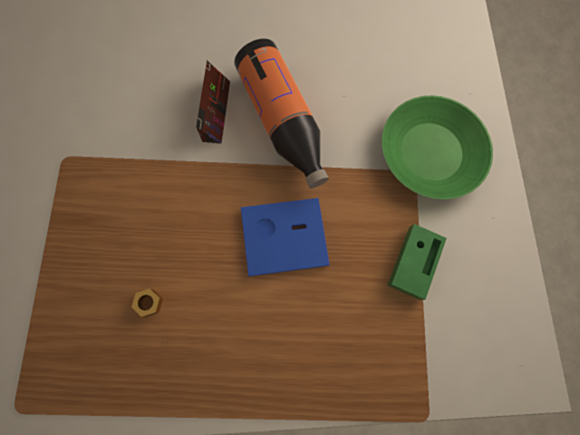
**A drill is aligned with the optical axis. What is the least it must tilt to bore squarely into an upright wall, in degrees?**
75

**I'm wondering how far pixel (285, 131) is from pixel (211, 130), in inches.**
4.7

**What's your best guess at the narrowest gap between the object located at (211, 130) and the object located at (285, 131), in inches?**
0.9

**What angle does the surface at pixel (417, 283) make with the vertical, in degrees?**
90

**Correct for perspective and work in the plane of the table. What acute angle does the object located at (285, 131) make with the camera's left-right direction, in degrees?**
65

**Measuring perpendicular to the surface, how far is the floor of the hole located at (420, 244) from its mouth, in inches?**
0.7

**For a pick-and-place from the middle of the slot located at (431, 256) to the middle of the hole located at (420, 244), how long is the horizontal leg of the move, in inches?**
0.9

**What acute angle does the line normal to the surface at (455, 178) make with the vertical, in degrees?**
26

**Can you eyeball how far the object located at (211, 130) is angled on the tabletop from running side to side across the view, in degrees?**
85

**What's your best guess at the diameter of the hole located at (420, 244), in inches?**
0.4

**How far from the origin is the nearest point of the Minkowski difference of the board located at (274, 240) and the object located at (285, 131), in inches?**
0.7

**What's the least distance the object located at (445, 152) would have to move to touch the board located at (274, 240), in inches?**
4.4

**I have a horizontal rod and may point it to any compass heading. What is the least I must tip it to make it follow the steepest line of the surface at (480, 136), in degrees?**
35

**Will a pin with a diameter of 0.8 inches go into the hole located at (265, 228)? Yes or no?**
yes

